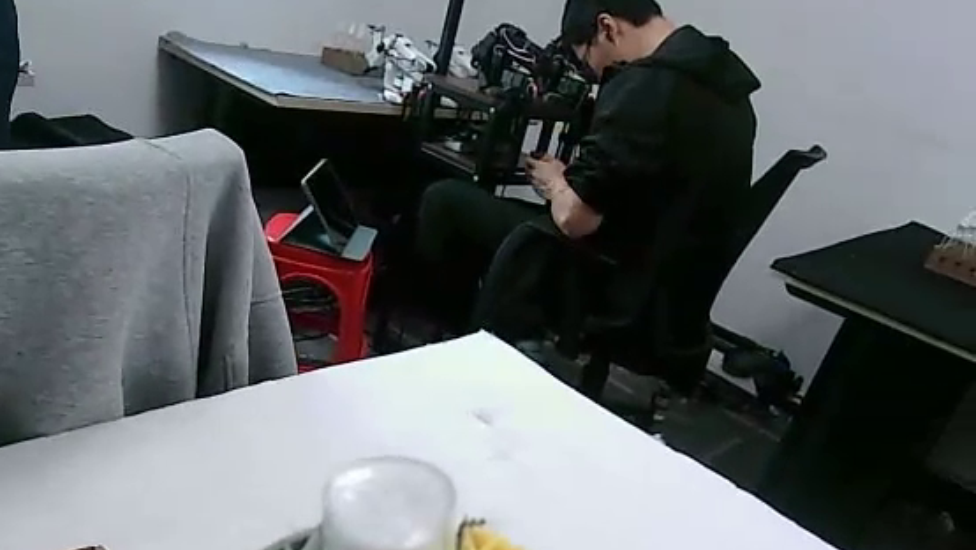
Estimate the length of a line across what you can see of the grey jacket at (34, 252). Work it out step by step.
Real span ≈ 19.5 cm
Opposite edges: (11, 151), (74, 426)
Span in pixels = √((74 − 11)² + (426 − 151)²) = 282 px
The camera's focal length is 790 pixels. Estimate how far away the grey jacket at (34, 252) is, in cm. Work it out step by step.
Distance from the camera = focal length × real span ÷ span in pixels = 790 × 19.5 ÷ 282 = 54.6 cm
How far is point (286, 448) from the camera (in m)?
0.612
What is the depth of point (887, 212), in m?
2.061
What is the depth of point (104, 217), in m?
0.531
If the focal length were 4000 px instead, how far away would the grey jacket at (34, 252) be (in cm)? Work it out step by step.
Distance from the camera = focal length × real span ÷ span in pixels = 4000 × 19.5 ÷ 282 = 276.6 cm
